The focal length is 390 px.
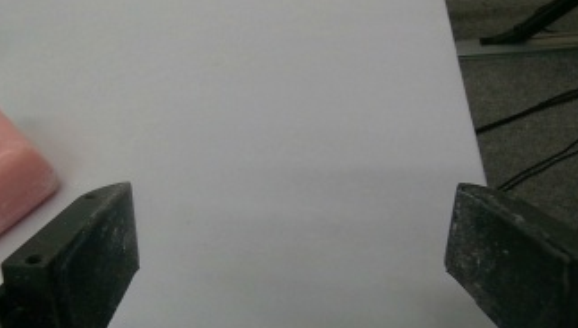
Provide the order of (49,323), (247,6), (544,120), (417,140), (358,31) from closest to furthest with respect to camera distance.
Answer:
(49,323), (417,140), (358,31), (247,6), (544,120)

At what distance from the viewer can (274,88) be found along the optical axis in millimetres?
192

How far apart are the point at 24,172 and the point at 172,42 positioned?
126mm

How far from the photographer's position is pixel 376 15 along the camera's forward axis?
0.718 feet

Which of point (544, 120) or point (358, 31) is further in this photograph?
point (544, 120)

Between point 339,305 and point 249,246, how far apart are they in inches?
1.45

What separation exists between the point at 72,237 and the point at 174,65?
0.175m

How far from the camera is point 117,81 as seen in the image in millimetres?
226

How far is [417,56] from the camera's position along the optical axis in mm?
188

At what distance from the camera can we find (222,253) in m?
0.134

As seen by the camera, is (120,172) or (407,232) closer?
(407,232)

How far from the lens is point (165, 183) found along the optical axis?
162 mm

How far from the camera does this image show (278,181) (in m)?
0.152

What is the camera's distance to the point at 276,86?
0.192 metres

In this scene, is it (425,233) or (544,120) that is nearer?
(425,233)

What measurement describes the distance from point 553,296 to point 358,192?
0.079m

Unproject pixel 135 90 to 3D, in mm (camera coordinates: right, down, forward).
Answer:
(-87, -41, 216)

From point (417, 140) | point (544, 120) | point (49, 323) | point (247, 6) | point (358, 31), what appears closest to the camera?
point (49, 323)

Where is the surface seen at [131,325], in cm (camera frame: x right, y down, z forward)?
(-5.2, 5.3, 12.1)

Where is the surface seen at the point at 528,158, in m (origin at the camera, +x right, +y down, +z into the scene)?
(0.560, -0.011, 0.953)

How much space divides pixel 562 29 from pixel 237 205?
55.83 inches

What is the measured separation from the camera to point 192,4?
0.276 metres

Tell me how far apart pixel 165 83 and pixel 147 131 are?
1.52 inches
